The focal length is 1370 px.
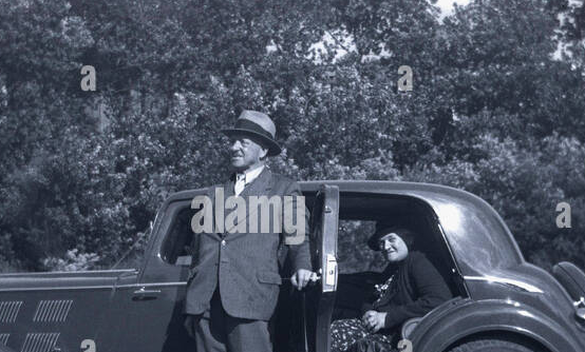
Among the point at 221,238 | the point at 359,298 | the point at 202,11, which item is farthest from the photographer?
the point at 202,11

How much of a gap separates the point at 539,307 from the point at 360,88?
5.44 m

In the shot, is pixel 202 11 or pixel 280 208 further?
pixel 202 11

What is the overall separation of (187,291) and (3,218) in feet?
16.0

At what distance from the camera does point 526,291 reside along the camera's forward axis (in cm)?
758

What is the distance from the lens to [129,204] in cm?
1203

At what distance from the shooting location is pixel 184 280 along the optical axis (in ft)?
24.9

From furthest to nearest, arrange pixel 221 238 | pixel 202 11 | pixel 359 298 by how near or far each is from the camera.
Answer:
pixel 202 11
pixel 359 298
pixel 221 238

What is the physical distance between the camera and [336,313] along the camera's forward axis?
28.4ft

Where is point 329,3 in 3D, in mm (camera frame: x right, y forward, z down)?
(346, 12924, -1602)

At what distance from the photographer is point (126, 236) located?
1186 cm

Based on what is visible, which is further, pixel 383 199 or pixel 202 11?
pixel 202 11

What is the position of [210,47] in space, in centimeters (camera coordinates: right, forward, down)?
(-75, 1266, -117)

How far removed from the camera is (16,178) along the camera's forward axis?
11805mm

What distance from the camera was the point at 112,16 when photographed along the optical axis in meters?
12.2

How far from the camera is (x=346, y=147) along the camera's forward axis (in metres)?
12.6

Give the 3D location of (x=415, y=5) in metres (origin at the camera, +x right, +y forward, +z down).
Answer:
(1.12, 12.69, -1.55)

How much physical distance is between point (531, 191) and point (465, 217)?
4943 mm

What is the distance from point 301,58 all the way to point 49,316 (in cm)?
568

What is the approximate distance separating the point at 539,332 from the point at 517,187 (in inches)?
218

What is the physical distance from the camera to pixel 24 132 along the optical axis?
11.9 m

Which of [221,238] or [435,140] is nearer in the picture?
[221,238]

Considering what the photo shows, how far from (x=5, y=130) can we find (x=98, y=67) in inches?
40.1
